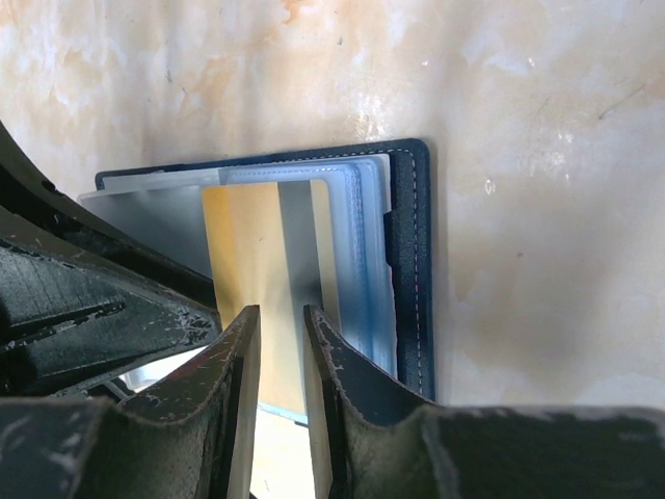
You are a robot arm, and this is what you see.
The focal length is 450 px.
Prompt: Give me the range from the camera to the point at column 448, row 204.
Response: 129 mm.

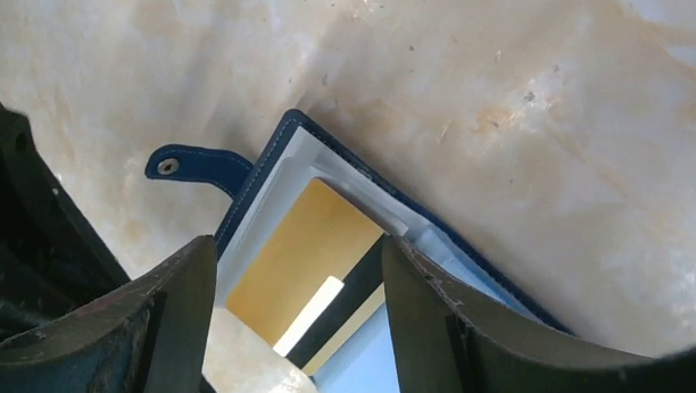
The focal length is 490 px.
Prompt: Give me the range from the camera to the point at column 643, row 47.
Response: 158 mm.

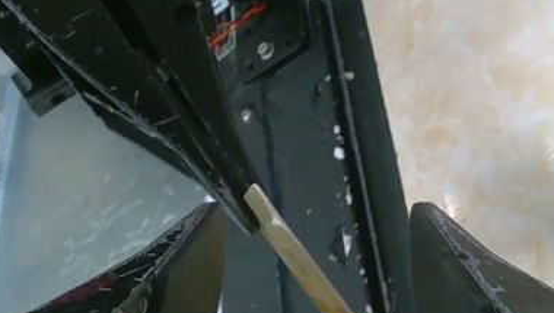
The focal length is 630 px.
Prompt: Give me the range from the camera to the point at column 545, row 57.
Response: 333 mm.

